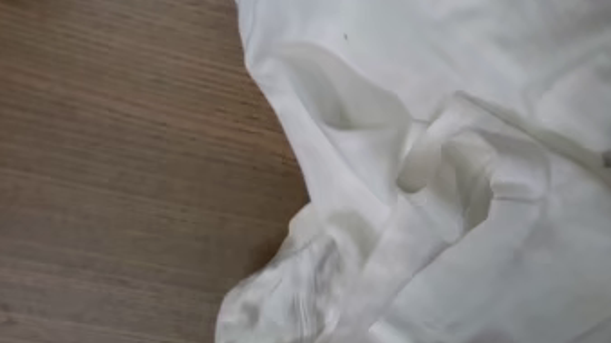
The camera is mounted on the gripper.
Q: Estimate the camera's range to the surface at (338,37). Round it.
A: approximately 24 cm
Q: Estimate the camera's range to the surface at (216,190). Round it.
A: approximately 27 cm
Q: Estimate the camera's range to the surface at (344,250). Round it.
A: approximately 24 cm
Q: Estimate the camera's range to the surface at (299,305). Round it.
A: approximately 25 cm
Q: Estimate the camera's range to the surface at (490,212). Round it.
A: approximately 21 cm
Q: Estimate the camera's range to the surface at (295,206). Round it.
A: approximately 26 cm
